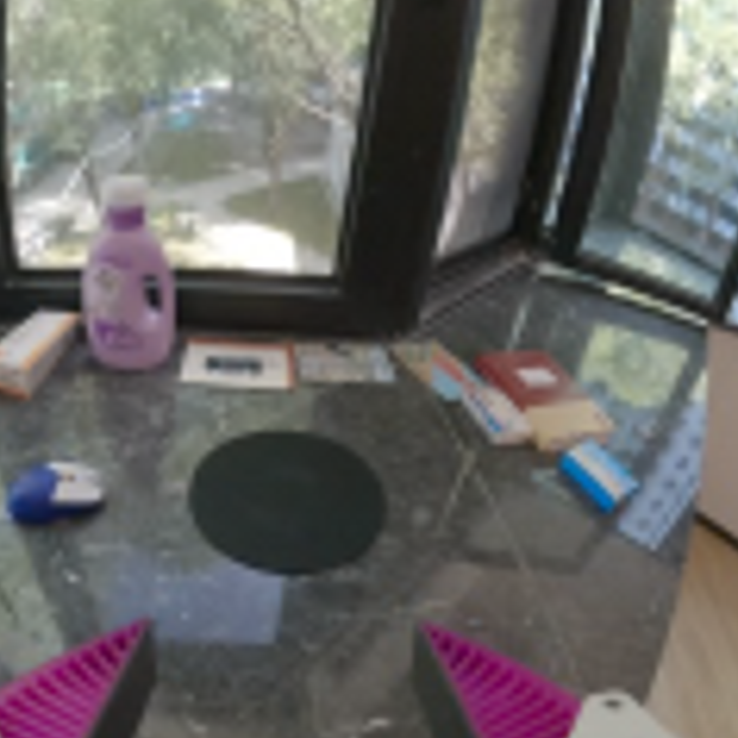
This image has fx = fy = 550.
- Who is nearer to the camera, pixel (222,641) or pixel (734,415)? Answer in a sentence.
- Pixel (222,641) and pixel (734,415) differ in depth, and the closer of them is pixel (222,641).
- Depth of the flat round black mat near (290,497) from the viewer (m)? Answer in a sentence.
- From the look of it, the flat round black mat near (290,497) is 0.589 m from the camera.
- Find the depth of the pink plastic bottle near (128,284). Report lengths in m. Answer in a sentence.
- The estimated depth of the pink plastic bottle near (128,284) from the camera is 0.660 m.
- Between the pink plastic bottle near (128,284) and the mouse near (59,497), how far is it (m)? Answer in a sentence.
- Measured in 3D, the distance from the mouse near (59,497) to the pink plastic bottle near (128,284) is 0.303 m.
